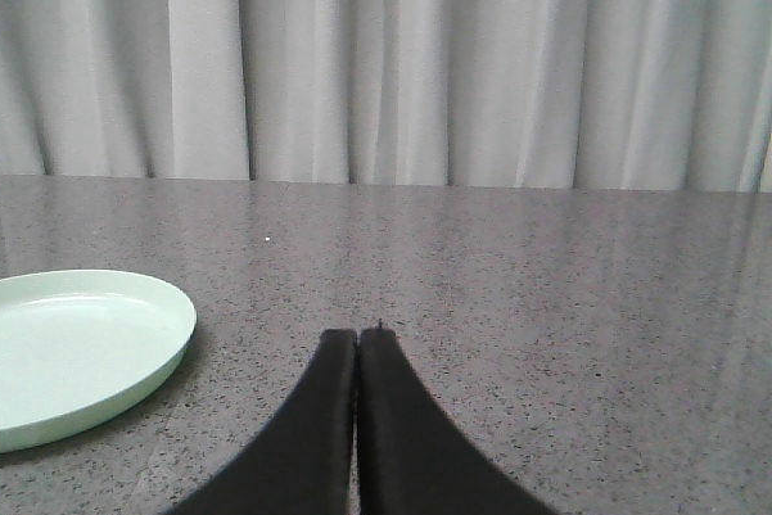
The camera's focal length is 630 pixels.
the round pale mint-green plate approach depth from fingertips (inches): 8.9
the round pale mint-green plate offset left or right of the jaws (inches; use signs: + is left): 7.0
